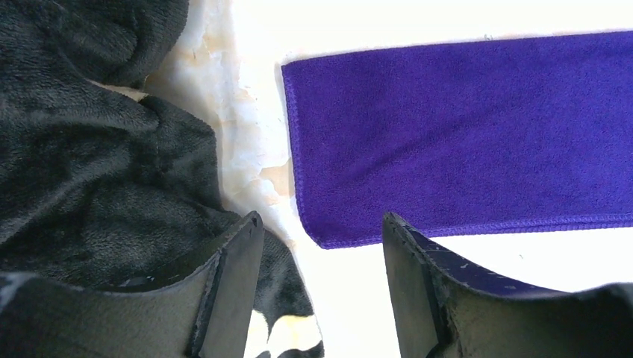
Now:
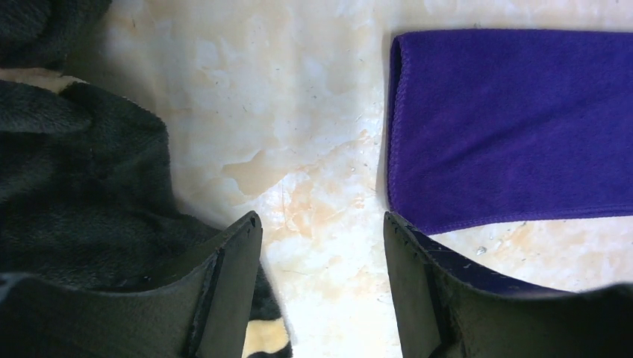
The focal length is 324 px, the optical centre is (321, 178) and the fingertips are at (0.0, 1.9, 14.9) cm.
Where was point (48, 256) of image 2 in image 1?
[122, 224]
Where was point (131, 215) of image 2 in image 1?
[184, 202]
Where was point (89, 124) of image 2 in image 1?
[156, 125]
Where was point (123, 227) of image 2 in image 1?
[177, 210]
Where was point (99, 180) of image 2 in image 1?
[162, 173]
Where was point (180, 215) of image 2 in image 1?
[224, 210]
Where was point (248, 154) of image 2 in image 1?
[281, 159]
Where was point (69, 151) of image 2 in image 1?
[141, 147]
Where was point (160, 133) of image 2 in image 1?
[209, 137]
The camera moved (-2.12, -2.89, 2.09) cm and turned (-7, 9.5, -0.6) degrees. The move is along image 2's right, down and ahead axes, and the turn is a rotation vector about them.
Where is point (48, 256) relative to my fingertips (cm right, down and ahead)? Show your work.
Match in image 1: (122, 224)
Lens distortion: small
With the camera's turn undone = (122, 224) rotated by (7, -9.5, 0.6) degrees = (41, 185)
Shift in y = 185 - 256 = -71 px
Pixels from centre = 185 - 178 = 7 px
Depth = (focal length * move down - pixels from centre * move ahead) / shift = (324 * (-2.89) - 7 * 2.09) / (-71) = (-936.36 - 14.63) / (-71) = -950.99 / (-71) = 13.4 cm
Right of the camera ≈ -11.5 cm
Down from the camera ≈ 3.3 cm
From the fingertips = (right, down, depth) - fingertips = (-11.5, 3.3, 13.4) - (0.0, 1.9, 14.9) = (-11.5, 1.4, -1.5) cm
If I closed now, would that point be between the fingertips? no
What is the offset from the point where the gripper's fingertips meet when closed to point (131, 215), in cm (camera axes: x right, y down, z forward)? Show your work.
Match in image 1: (184, 202)
Lens distortion: small
With the camera's turn undone = (184, 202) rotated by (7, -9.5, 0.6) degrees = (115, 161)
Shift in y = 161 - 215 = -54 px
Pixels from centre = 161 - 178 = -17 px
Depth = (focal length * move down - pixels from centre * move ahead) / shift = (324 * (-2.89) - (-17) * 2.09) / (-54) = (-936.36 - (-35.53)) / (-54) = -900.83 / (-54) = 16.7 cm
Right of the camera ≈ -10.0 cm
Down from the camera ≈ 1.9 cm
From the fingertips = (right, down, depth) - fingertips = (-10.0, 1.9, 16.7) - (0.0, 1.9, 14.9) = (-10.0, 0.0, 1.8) cm
If I closed now, would that point be between the fingertips? no
